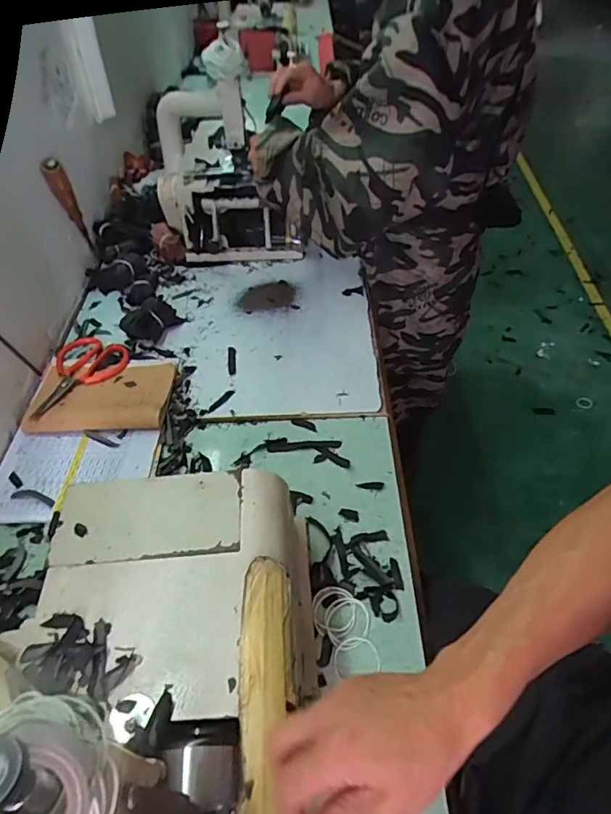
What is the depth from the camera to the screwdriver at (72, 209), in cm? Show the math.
Opposite edges: (46, 158), (95, 255)
Physical size across the view ≈ 20.3 cm
Size in the image = sqrt((95 - 46)^2 + (255 - 158)^2) = 109 px
Focal length ≈ 510 px
Depth = focal length * physical size / size in the image = 510 * 20.3 / 109 = 95.0 cm
